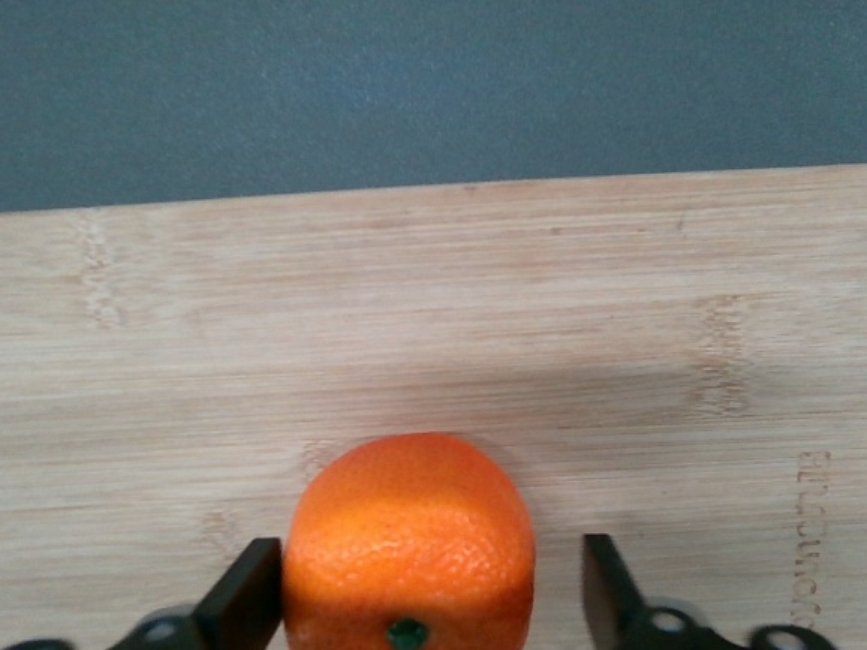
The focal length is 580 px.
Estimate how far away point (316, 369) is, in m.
0.175
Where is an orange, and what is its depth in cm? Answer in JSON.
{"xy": [408, 569], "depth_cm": 12.6}
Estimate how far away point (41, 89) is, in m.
0.169
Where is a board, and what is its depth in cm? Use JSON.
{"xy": [619, 325], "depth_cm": 17.1}
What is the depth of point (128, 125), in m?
0.171
